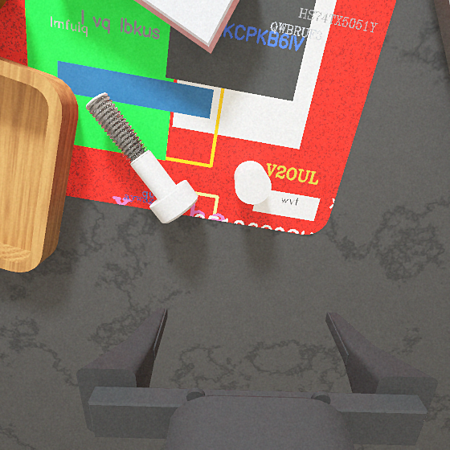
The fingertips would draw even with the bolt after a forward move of 8.1 centimeters.
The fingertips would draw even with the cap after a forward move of 7.3 centimeters.
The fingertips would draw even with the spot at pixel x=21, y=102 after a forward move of 10.1 centimeters.
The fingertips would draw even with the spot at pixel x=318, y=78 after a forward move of 10.5 centimeters.
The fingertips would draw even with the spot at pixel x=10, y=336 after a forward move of 10.2 centimeters.
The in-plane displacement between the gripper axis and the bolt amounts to 6.1 centimeters left and 5.1 centimeters up.
